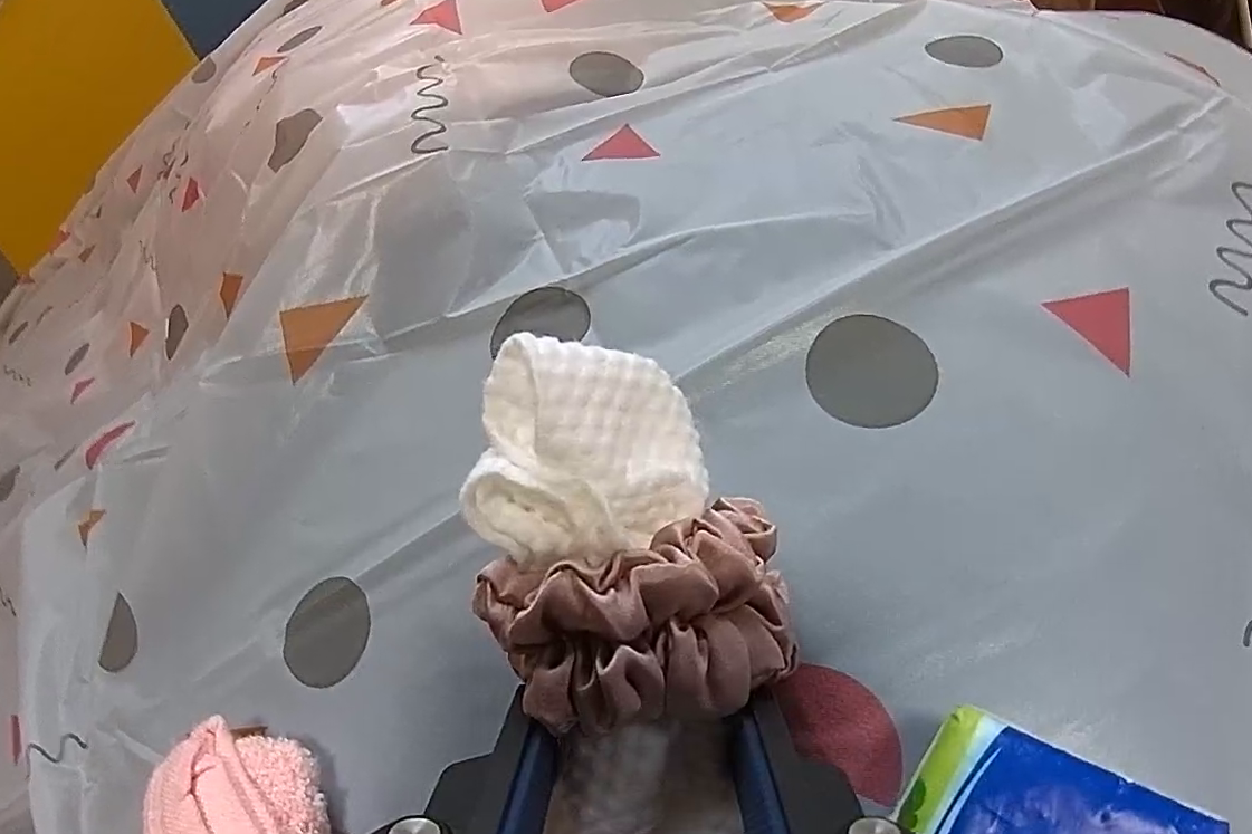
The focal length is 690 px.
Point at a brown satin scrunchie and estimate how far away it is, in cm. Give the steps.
Position in the image: (680, 626)
Edges: (511, 664), (786, 589)
Span in pixels = √((786 - 511)² + (664 - 589)²) = 285 px
Actual span ≈ 4.7 cm
Distance from the camera = focal length × actual span / span in pixels = 690 × 4.7 / 285 = 11.4 cm
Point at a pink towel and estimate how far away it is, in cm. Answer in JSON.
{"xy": [227, 797], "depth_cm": 11.9}
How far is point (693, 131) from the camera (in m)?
0.214
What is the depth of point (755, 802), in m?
0.092
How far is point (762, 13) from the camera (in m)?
0.258
